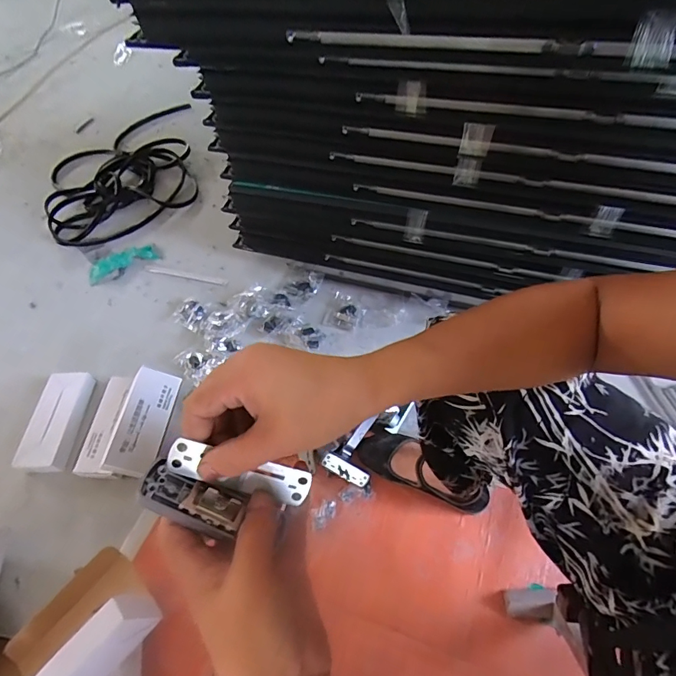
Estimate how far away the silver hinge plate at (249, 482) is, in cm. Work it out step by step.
Edge pixels: (168, 453), (309, 491)
Actual size ≈ 9.9 cm
Size in the image = √((309 - 168)² + (491 - 453)²) = 146 px
Focal length ≈ 420 px
Distance from the camera = focal length × actual size / size in the image = 420 × 9.9 / 146 = 28.5 cm
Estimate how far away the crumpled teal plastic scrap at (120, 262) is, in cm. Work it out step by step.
Edge pixels: (89, 277), (157, 247)
Actual size ≈ 22.3 cm
Size in the image = √((157 - 89)² + (277 - 247)²) = 74 px
Distance from the camera = focal length × actual size / size in the image = 420 × 22.3 / 74 = 126.6 cm
